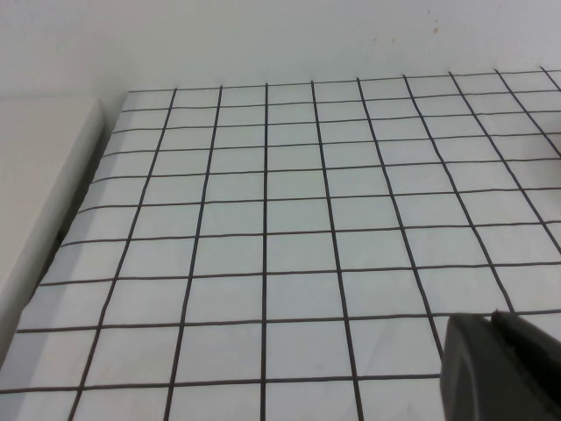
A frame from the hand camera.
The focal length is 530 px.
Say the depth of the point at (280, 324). 15 inches.
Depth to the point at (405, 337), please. 14 inches.
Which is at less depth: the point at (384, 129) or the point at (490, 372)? The point at (490, 372).
